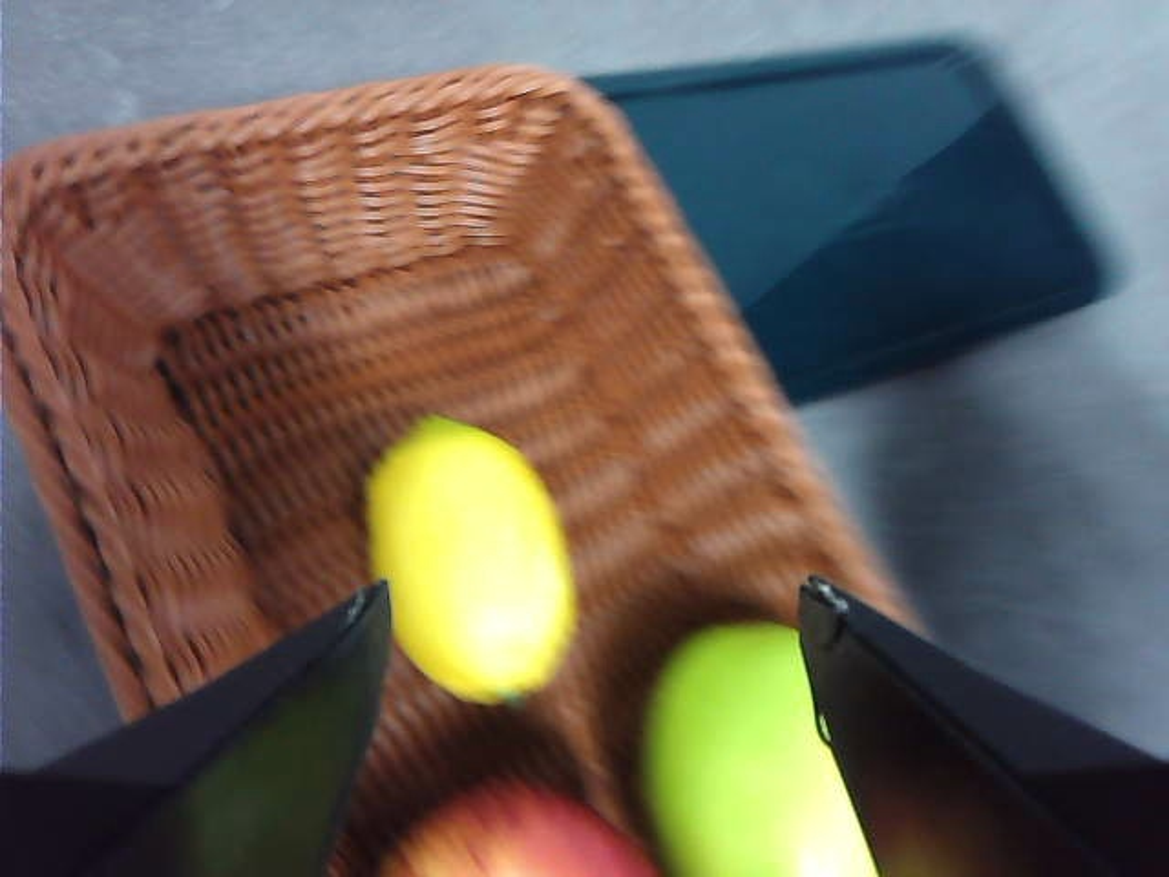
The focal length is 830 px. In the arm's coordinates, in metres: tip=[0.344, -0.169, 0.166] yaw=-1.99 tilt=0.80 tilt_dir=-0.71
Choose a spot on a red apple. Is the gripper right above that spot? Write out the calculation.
Red apple: at (514, 837)
Spot straight below the gripper: (495, 681)
Gap right in the picture ≈ 0.003 m
Gap up in the picture ≈ -0.036 m
Picture right, in the arm's axes = (cos(yaw), sin(yaw)) = (cos(-1.99), sin(-1.99)) = (-0.407, -0.913)
Picture up, in the arm's axes = (-sin(yaw), cos(yaw)) = (0.913, -0.407)
Move = gap right × picture right + gap up × picture up = 0.003 × (-0.407, -0.913) + (-0.036) × (0.913, -0.407) = (-0.034, 0.012) m
Goal = tip + move = (0.344, -0.169) + (-0.034, 0.012) = (0.310, -0.157) m
Length of the move = √((-0.034)² + 0.012²) = 0.036 m
Lined up (within 0.02 m)? 0.036 ≥ 0.02, so no
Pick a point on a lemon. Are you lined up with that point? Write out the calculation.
Lemon: at (472, 558)
Spot straight below the gripper: (495, 681)
Gap right in the picture ≈ -0.009 m
Gap up in the picture ≈ 0.031 m
Picture right, in the arm's axes = (cos(yaw), sin(yaw)) = (cos(-1.99), sin(-1.99)) = (-0.407, -0.913)
Picture up, in the arm's axes = (-sin(yaw), cos(yaw)) = (0.913, -0.407)
Move = gap right × picture right + gap up × picture up = -0.009 × (-0.407, -0.913) + 0.031 × (0.913, -0.407) = (0.032, -0.004) m
Goal = tip + move = (0.344, -0.169) + (0.032, -0.004) = (0.376, -0.173) m
Length of the move = √(0.032² + (-0.004)²) = 0.032 m
Lined up (within 0.02 m)? 0.032 ≥ 0.02, so no
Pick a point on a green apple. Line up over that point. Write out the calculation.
Green apple: at (738, 759)
Spot straight below the gripper: (495, 681)
Gap right in the picture ≈ 0.059 m
Gap up in the picture ≈ -0.020 m
Picture right, in the arm's axes = (cos(yaw), sin(yaw)) = (cos(-1.99), sin(-1.99)) = (-0.407, -0.913)
Picture up, in the arm's axes = (-sin(yaw), cos(yaw)) = (0.913, -0.407)
Move = gap right × picture right + gap up × picture up = 0.059 × (-0.407, -0.913) + (-0.020) × (0.913, -0.407) = (-0.042, -0.046) m
Goal = tip + move = (0.344, -0.169) + (-0.042, -0.046) = (0.302, -0.215) m
Length of the move = √((-0.042)² + (-0.046)²) = 0.062 m
Lined up before moving (within 0.02 m)? 0.062 ≥ 0.02, so no
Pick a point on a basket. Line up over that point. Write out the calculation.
Basket: at (603, 348)
Spot straight below the gripper: (495, 681)
Gap right in the picture ≈ 0.039 m
Gap up in the picture ≈ 0.121 m
Picture right, in the arm's axes = (cos(yaw), sin(yaw)) = (cos(-1.99), sin(-1.99)) = (-0.407, -0.913)
Picture up, in the arm's axes = (-sin(yaw), cos(yaw)) = (0.913, -0.407)
Move = gap right × picture right + gap up × picture up = 0.039 × (-0.407, -0.913) + 0.121 × (0.913, -0.407) = (0.095, -0.085) m
Goal = tip + move = (0.344, -0.169) + (0.095, -0.085) = (0.439, -0.254) m
Length of the move = √(0.095² + (-0.085)²) = 0.127 m
Lined up before moving (within 0.02 m)? 0.127 ≥ 0.02, so no
